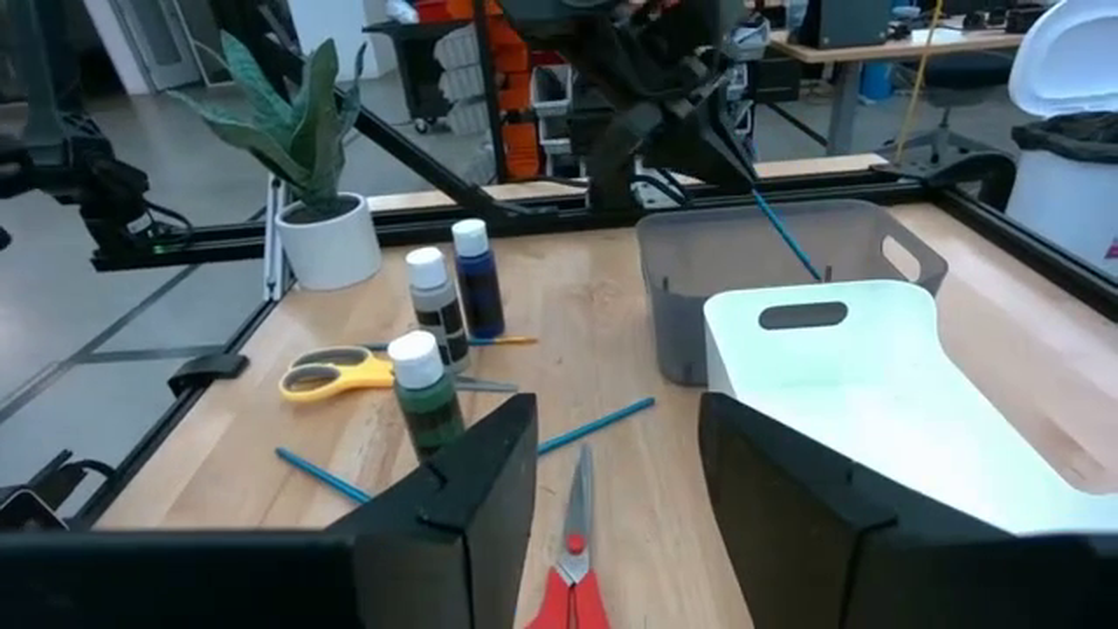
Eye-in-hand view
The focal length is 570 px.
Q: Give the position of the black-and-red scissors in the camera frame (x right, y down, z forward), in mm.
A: (6, 138, 284)
